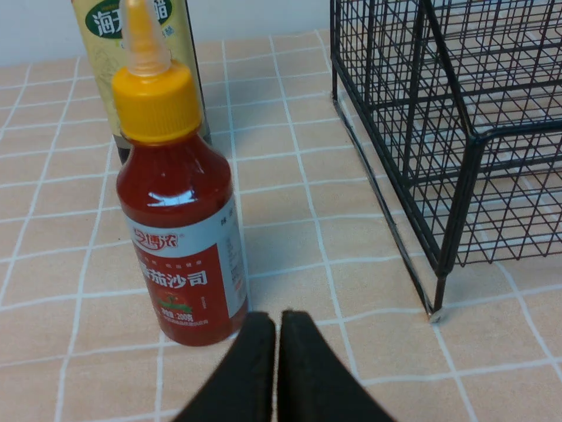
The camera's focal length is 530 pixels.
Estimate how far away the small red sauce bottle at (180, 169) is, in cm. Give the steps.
Physical size ≈ 4.5 cm
Endpoints: (117, 179), (227, 163)
Size in the image = √((227 - 117)² + (179 - 163)²) = 111 px
Depth = focal length × physical size / size in the image = 530 × 4.5 / 111 = 21.5 cm
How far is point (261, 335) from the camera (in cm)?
10.1
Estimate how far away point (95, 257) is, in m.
0.33
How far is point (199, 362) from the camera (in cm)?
27.0
